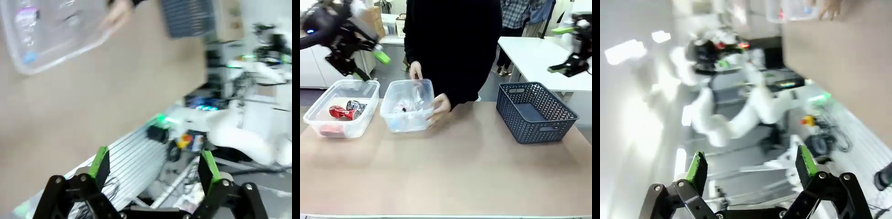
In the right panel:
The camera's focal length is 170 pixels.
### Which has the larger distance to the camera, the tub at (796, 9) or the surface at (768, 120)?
surface at (768, 120)

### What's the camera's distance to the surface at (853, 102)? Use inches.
19.0

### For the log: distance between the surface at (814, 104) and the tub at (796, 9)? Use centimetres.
53.5

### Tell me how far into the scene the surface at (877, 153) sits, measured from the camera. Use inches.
21.0

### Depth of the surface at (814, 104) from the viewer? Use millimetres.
908

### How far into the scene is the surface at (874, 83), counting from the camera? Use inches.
14.6

